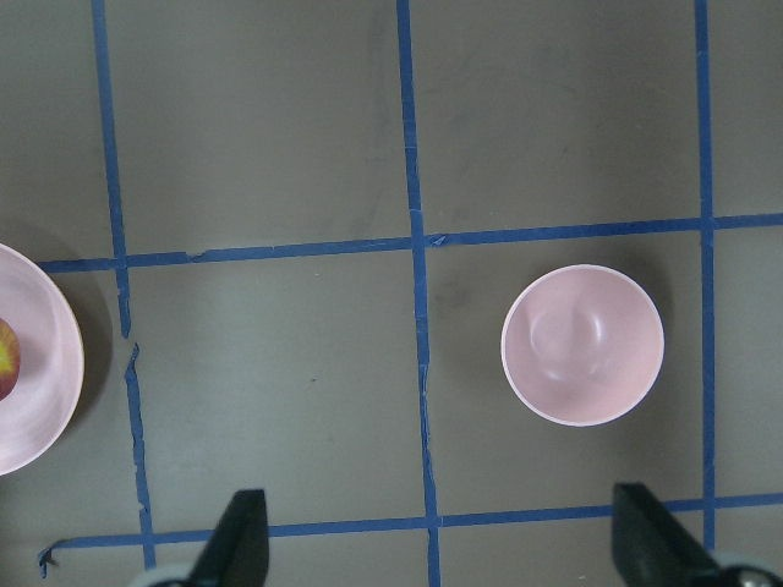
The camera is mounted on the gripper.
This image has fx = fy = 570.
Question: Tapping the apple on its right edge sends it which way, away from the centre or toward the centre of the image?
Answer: away from the centre

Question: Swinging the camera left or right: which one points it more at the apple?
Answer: left

